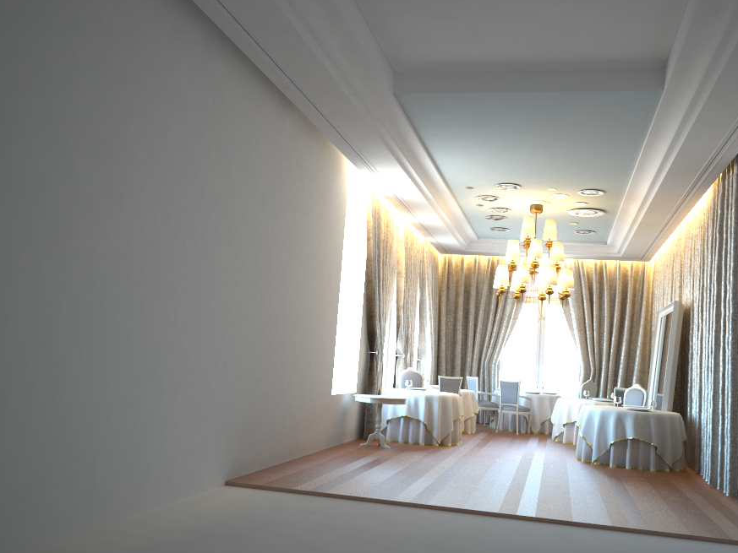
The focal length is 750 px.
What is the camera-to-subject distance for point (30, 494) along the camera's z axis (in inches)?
188

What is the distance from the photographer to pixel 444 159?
11.0 m

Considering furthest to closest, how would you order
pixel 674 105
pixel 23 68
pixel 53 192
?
pixel 674 105, pixel 53 192, pixel 23 68

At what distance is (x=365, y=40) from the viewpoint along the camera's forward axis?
7.26 metres

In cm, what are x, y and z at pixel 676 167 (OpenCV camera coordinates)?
(399, -141, 962)

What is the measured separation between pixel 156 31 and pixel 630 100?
16.5 feet

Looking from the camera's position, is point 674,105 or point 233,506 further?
point 674,105

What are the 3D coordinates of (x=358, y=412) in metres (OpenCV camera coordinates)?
(-0.17, 2.26, 12.48)

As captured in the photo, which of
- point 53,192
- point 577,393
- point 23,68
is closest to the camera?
point 23,68

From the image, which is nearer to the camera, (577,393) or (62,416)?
(62,416)

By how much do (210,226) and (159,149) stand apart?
3.60 feet

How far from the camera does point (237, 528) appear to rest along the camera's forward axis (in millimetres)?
5763

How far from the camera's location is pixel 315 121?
29.0 ft

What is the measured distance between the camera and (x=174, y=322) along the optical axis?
6.41m

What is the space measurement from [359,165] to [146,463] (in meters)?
5.80

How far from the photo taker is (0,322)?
4437 mm

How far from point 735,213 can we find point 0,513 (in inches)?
337

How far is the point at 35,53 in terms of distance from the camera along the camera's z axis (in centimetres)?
461

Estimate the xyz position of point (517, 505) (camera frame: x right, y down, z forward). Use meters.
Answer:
(1.45, 2.24, 7.33)

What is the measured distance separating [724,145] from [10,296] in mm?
7643

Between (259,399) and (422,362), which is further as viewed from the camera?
(422,362)

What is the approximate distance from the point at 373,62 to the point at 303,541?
15.2 feet

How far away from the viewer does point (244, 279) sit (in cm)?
777
